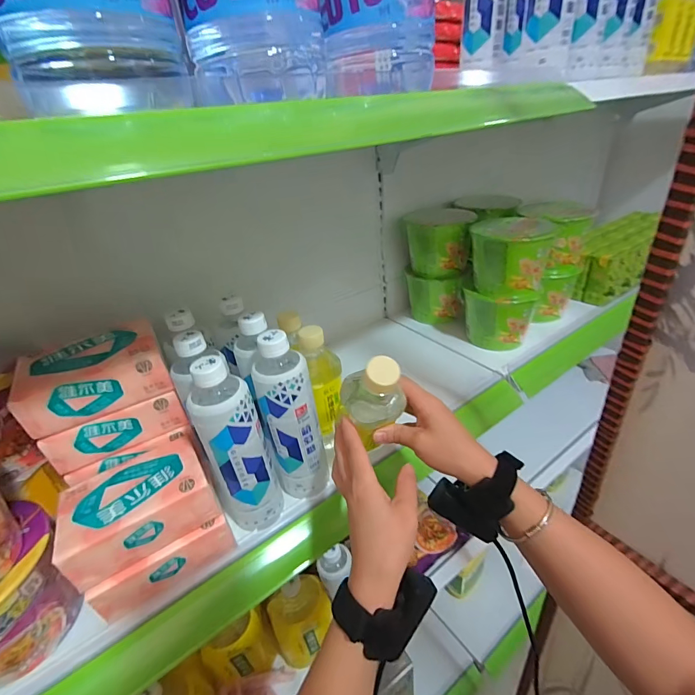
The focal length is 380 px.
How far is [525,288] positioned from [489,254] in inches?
3.26

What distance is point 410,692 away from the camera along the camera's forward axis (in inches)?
36.48

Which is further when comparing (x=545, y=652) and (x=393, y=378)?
(x=545, y=652)

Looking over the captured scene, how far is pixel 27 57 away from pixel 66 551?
36.1cm

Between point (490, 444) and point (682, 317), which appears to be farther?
point (490, 444)

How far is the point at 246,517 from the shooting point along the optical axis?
0.426m

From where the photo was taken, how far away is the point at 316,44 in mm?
290

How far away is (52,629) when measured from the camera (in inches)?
13.72

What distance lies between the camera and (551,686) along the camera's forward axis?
739 millimetres

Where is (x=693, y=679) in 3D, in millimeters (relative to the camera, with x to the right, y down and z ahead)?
(245, 235, 268)

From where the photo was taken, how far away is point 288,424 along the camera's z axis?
40.4 cm

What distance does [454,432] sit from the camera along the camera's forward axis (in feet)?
1.202

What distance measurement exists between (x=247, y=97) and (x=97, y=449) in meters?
0.374

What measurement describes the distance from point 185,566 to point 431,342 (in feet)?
1.751

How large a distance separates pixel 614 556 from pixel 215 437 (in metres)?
0.359

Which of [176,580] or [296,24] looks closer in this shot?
[296,24]

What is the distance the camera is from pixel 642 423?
15.36 inches

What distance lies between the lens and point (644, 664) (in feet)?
0.929

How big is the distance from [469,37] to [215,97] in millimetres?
438

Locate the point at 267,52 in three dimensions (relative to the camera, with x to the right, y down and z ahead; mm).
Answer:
(-62, -226, 290)

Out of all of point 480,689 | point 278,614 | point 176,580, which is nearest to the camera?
point 176,580

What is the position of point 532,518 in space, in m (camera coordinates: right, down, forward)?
(0.164, 0.151, 0.334)

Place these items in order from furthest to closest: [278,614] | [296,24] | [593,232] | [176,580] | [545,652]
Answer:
[593,232], [545,652], [278,614], [176,580], [296,24]
